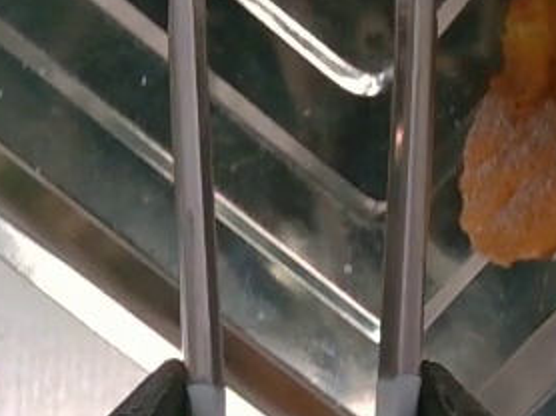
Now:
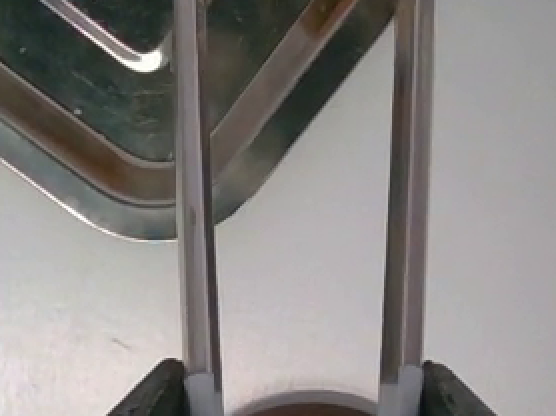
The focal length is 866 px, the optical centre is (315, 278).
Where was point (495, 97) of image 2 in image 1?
out of view
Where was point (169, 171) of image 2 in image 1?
out of view
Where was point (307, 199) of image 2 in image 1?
out of view
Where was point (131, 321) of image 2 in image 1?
out of view
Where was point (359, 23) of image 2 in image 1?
out of view
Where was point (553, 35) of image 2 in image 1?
out of view
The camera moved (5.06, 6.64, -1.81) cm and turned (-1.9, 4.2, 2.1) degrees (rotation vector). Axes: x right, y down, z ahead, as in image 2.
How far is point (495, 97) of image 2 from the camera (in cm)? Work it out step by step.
In image 1: out of view, so can't triangulate
Depth by eye ≈ 23.8 cm
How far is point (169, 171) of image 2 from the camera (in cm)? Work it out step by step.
In image 1: out of view, so can't triangulate
Depth by eye ≈ 24.6 cm
